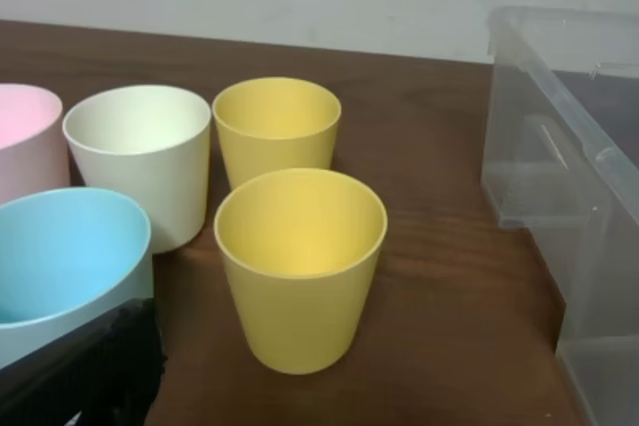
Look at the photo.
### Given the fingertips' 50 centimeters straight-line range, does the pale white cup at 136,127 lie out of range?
No.

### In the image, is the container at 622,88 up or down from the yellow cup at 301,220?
Up.

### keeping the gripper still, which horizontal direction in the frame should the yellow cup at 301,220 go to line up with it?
Right.

